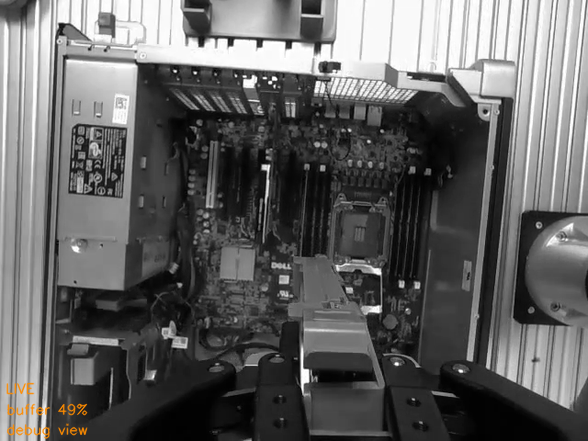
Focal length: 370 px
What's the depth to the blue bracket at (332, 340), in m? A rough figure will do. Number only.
0.11
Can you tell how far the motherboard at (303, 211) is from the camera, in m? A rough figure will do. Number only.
0.48
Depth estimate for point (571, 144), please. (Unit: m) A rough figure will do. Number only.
0.51
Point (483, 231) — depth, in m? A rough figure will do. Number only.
0.35
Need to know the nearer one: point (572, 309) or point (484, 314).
point (484, 314)
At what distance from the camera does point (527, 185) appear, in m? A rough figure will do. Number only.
0.51
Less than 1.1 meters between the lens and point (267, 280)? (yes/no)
Yes
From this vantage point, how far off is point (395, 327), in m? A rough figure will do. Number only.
0.50
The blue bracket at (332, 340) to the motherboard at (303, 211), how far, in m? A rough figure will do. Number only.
0.38
